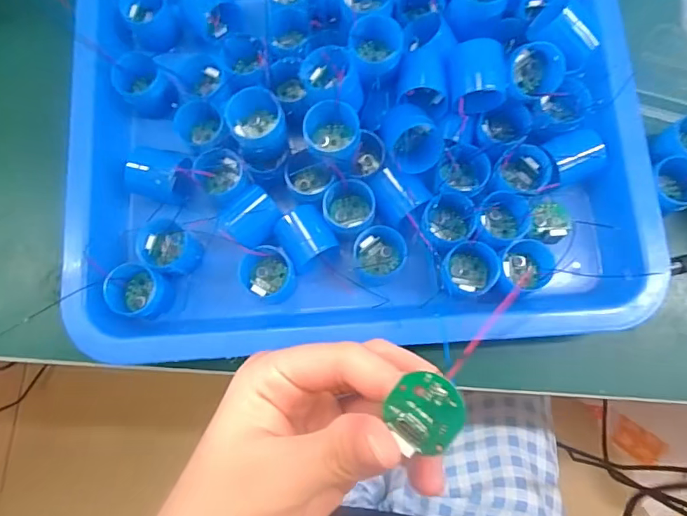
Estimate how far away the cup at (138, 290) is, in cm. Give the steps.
Edges: (102, 290), (174, 290)
Real size: about 4.2 cm
Size in the image = 174 - 102 = 72 px
Focal length: about 490 px
Depth = focal length * real size / size in the image = 490 * 4.2 / 72 = 28.6 cm
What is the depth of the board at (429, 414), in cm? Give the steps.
Edges: (424, 371), (424, 455)
Real size: about 2.6 cm
Size in the image = 455 - 371 = 84 px
Depth = focal length * real size / size in the image = 490 * 2.6 / 84 = 15.2 cm
